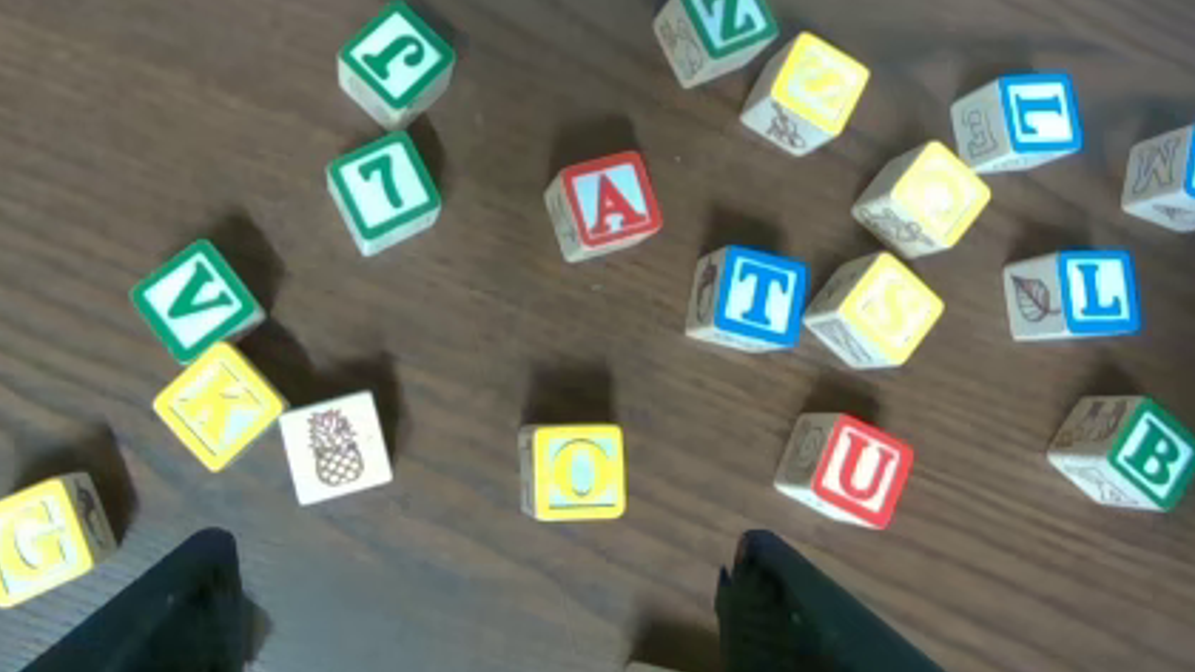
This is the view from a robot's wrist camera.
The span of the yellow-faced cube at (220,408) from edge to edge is 0.030 meters.
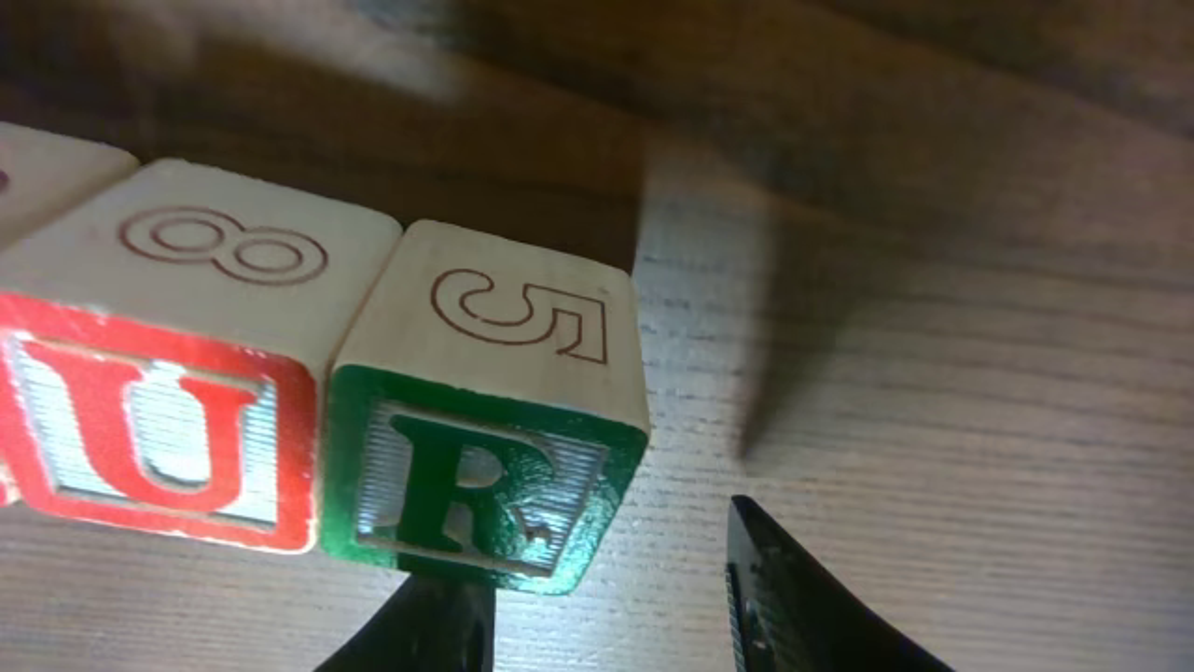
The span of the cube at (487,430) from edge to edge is 0.029 meters.
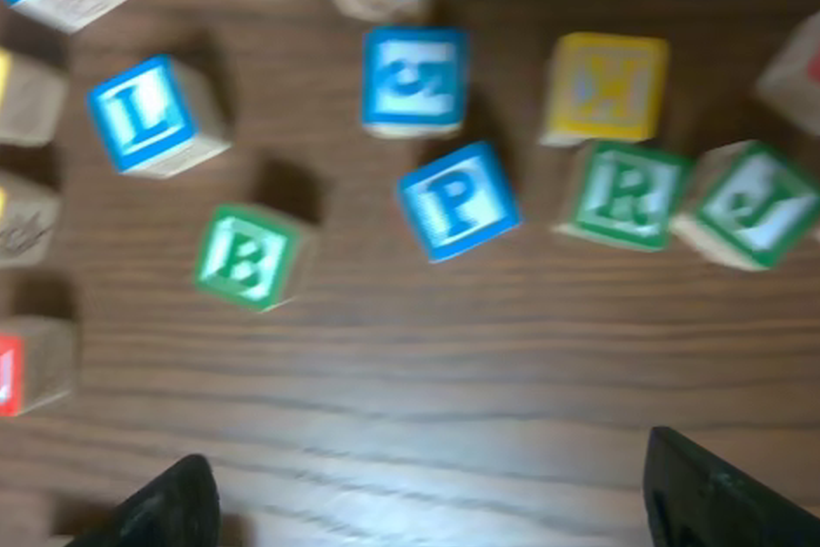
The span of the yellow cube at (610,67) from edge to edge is 0.034 meters.
